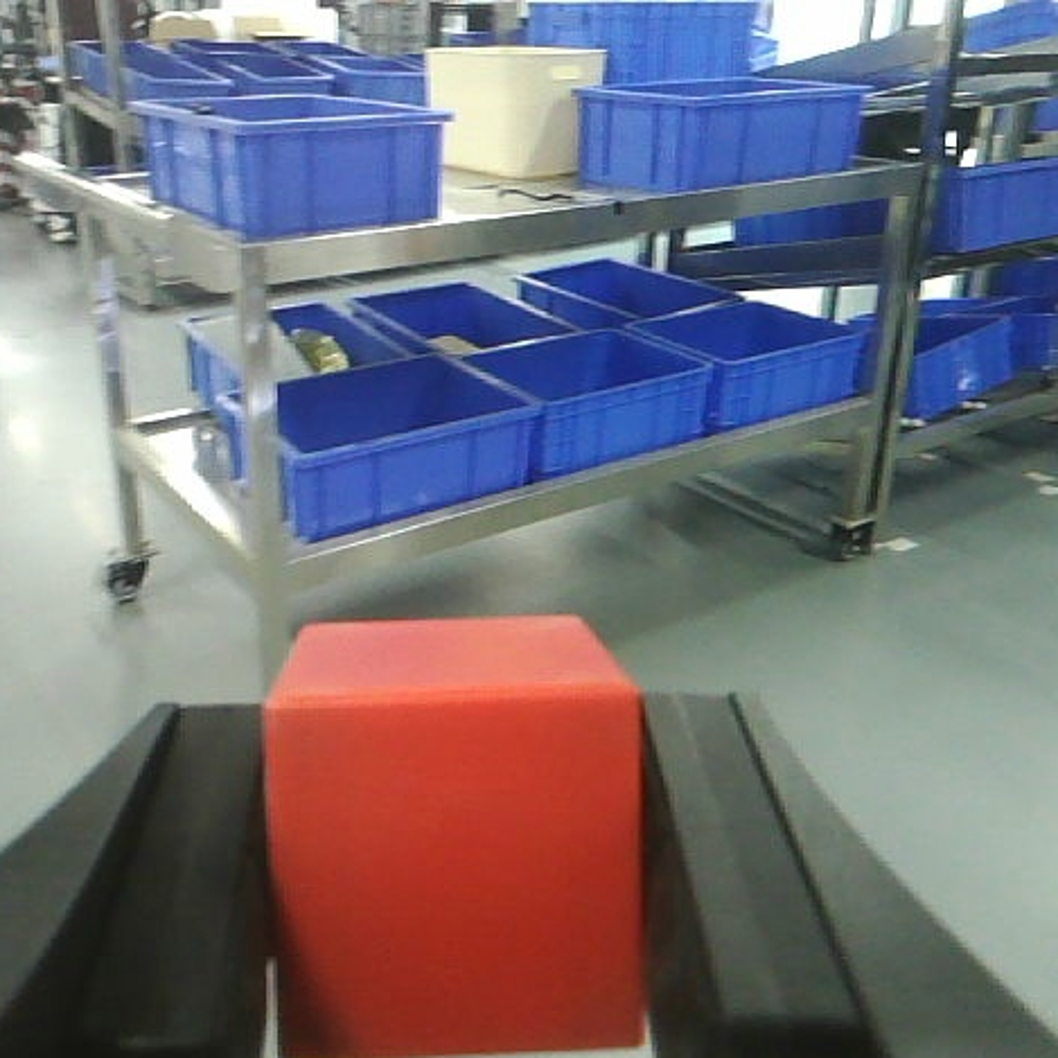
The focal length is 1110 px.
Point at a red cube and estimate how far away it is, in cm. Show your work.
Location: (452, 761)
Edge pixels: (271, 844), (638, 828)
Span in the image = √((638 − 271)² + (844 − 828)²) = 367 px
True span ≈ 3.3 cm
Distance from the camera = focal length × true span ÷ span in the image = 1110 × 3.3 ÷ 367 = 10.0 cm
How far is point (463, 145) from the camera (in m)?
2.255
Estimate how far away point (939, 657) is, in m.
2.138
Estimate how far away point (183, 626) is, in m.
2.240
